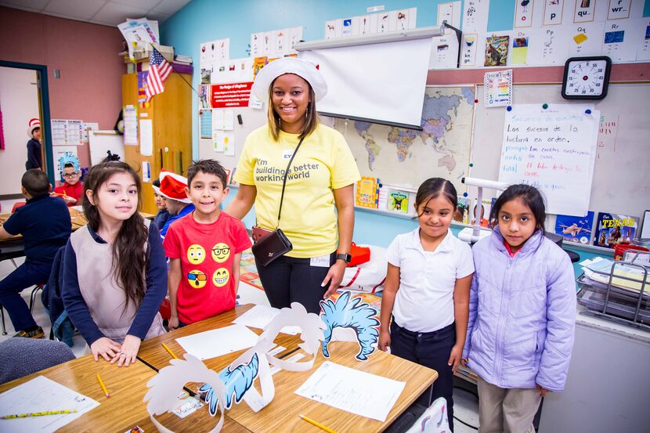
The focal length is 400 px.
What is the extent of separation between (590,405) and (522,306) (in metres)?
0.63

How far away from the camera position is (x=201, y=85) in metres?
5.13

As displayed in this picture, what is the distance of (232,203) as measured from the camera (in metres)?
1.79

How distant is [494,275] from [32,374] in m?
1.51

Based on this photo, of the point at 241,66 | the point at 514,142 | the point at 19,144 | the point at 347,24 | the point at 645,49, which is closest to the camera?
the point at 645,49

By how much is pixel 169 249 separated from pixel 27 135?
8.01 meters

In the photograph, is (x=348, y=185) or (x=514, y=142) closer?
(x=348, y=185)

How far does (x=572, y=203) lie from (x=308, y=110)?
1.88 m

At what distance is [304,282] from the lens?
5.19ft

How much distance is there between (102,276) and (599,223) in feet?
8.68

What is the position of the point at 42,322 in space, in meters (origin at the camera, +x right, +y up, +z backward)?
(-2.07, -0.78, -2.95)

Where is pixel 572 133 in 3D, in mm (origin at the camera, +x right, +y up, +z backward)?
(1510, 507, -2465)

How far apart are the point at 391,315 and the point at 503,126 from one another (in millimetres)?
1704

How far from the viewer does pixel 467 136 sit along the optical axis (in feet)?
9.48

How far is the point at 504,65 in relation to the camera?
2.69 metres

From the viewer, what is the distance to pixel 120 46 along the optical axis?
19.5 feet

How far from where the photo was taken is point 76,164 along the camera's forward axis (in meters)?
4.13

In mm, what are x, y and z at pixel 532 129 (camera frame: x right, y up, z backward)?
(1342, 561, -2604)

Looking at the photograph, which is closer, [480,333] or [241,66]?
[480,333]

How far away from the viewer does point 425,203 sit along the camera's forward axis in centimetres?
155

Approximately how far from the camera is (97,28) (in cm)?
572

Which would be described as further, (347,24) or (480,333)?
(347,24)

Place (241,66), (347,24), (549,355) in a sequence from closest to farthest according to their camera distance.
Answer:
(549,355) < (347,24) < (241,66)
